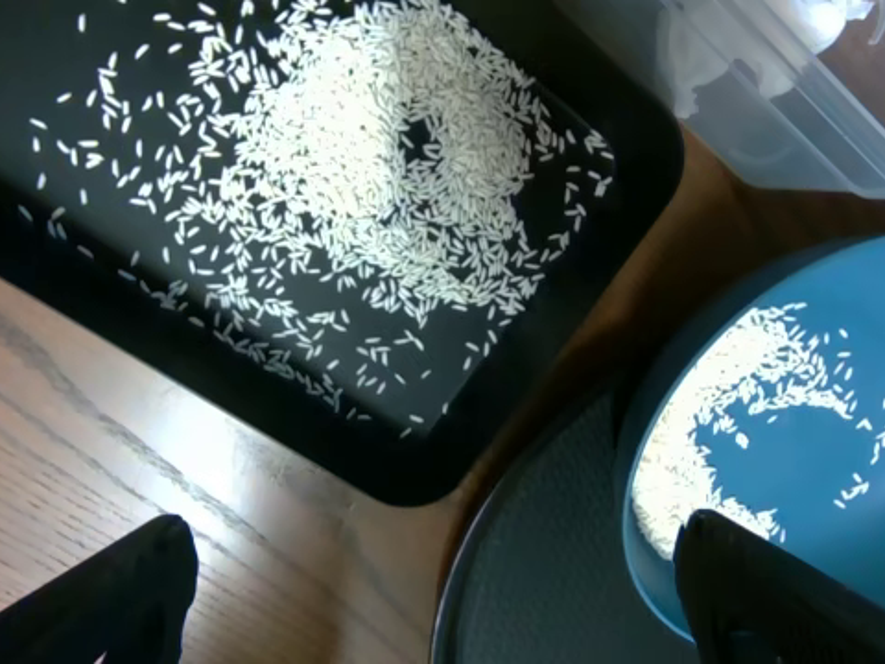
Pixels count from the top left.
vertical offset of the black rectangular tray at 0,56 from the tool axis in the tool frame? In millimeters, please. The up/down move of the end effector in its own frame that lines it up with the black rectangular tray at 0,56 is 68 millimeters up.
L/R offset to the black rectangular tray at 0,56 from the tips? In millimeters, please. For the black rectangular tray at 0,56: 169 millimeters to the left.
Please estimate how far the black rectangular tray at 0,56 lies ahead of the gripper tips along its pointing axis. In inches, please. That'd be 7.2 inches.
